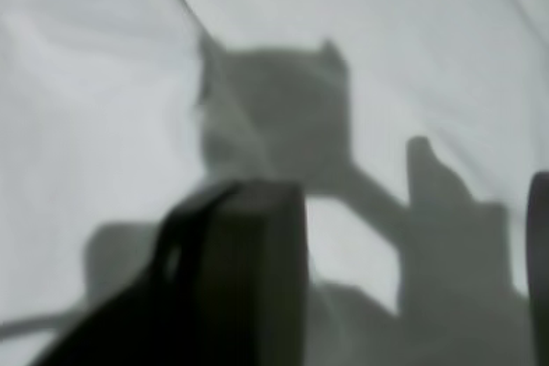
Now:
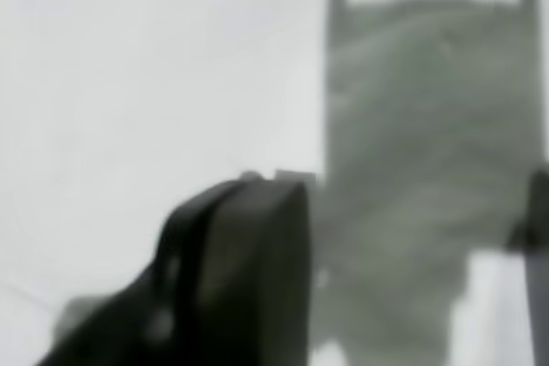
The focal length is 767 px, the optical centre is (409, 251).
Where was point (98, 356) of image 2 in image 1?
on the gripper
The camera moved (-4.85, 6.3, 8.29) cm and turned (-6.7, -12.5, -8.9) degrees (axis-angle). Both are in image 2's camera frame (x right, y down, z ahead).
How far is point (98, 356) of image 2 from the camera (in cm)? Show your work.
Same point in image 1: it moves with the camera, so can't triangulate
Depth by eye ≈ 7.8 cm
